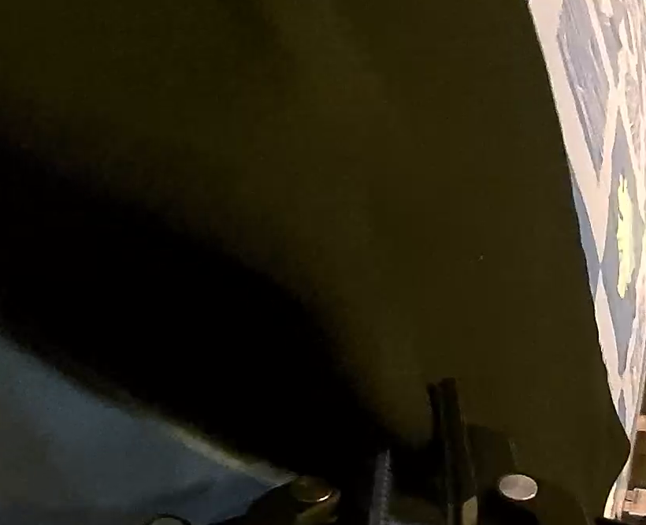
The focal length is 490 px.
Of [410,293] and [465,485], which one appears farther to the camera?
[410,293]

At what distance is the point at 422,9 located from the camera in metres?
0.134

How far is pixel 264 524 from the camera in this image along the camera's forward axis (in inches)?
2.73

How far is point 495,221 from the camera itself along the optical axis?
0.170m

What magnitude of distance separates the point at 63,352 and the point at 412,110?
4.37 inches

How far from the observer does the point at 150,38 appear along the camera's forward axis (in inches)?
2.85

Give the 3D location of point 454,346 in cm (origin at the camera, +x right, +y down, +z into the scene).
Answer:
(4.3, 2.8, 15.5)

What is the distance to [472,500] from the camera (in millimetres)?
73

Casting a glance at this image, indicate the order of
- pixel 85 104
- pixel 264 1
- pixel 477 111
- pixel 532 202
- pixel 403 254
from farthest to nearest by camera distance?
pixel 532 202, pixel 477 111, pixel 403 254, pixel 264 1, pixel 85 104

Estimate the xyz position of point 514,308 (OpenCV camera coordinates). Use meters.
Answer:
(0.077, 0.019, 0.185)

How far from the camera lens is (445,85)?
0.146 meters

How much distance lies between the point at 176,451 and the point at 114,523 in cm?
2.0

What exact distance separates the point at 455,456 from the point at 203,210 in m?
0.065

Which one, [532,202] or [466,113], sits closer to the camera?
[466,113]

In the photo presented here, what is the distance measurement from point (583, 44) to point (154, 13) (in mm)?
390

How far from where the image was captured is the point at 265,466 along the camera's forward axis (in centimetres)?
10.0

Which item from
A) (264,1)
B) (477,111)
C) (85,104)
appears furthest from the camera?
(477,111)

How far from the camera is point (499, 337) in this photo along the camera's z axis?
17.7 centimetres

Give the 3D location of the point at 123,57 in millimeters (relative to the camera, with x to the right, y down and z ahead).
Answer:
(-34, -33, 69)

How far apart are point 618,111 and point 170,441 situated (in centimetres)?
56.5

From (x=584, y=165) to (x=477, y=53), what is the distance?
21.0cm

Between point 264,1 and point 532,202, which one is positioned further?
point 532,202

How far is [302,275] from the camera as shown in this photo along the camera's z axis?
9.6cm
